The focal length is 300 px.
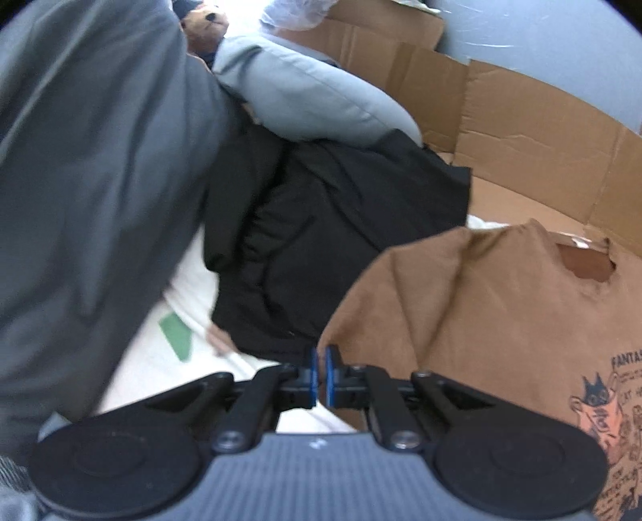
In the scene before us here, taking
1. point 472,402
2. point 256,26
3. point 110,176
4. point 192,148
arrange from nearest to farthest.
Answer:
point 472,402, point 110,176, point 192,148, point 256,26

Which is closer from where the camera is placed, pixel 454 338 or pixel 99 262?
pixel 99 262

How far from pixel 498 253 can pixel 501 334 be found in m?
0.111

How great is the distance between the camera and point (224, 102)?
0.892 feet

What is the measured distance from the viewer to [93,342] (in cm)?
21.6

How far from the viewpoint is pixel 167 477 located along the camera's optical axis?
0.142 feet

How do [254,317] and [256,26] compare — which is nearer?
[254,317]

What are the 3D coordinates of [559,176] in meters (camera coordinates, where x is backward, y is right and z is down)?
(-0.385, 0.436, -0.182)

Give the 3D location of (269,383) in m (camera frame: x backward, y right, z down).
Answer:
(-0.092, -0.016, 0.035)

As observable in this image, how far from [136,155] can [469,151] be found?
0.486 meters

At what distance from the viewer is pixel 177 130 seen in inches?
9.35

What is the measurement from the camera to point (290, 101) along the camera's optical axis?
25.2 cm

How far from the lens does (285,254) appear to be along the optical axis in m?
0.266

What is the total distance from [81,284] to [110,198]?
0.079 m

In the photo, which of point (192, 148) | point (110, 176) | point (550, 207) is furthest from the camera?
point (550, 207)

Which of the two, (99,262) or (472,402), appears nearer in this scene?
(472,402)

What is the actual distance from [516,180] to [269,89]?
1.463 ft

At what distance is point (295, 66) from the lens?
232 millimetres

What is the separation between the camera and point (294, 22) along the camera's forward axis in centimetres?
33.7

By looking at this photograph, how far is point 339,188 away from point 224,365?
19.4 centimetres

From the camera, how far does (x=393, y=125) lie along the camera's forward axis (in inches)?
10.60

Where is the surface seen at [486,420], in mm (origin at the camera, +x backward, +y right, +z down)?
(-61, 43, 37)

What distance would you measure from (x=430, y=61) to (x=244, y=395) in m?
0.487
